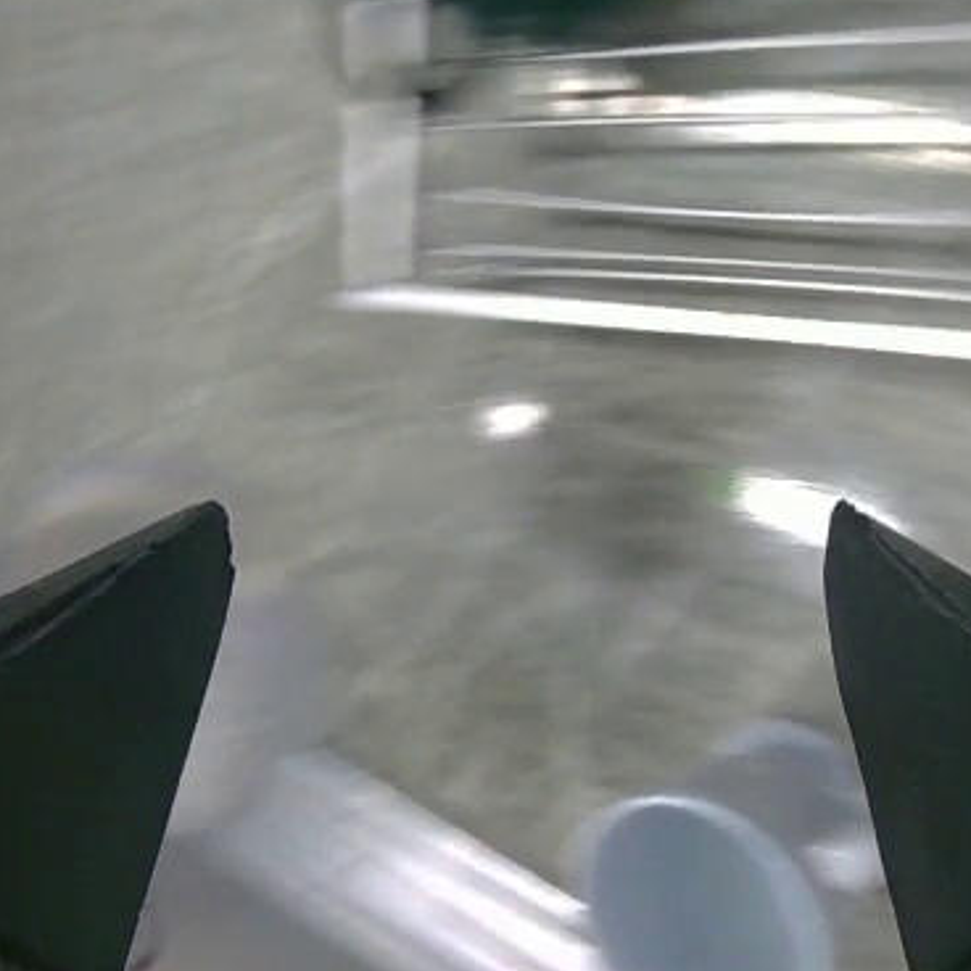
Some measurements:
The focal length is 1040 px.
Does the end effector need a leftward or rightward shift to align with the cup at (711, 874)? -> right
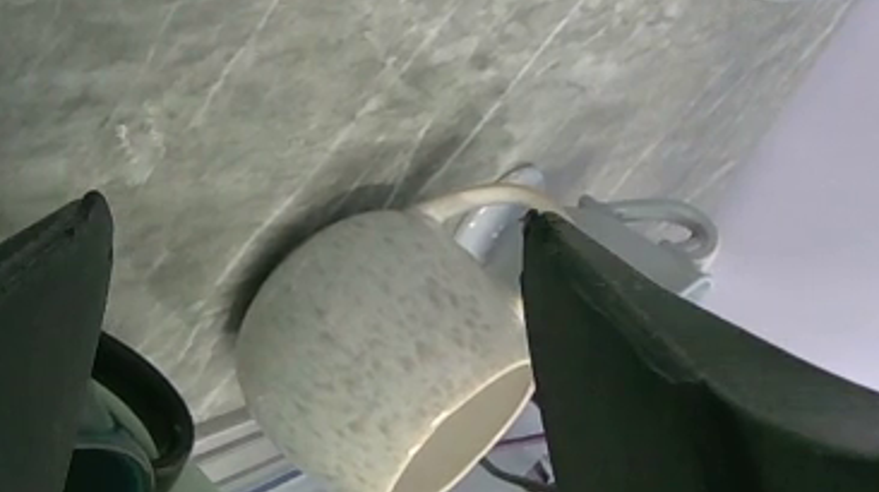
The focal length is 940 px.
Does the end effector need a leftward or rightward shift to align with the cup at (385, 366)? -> right
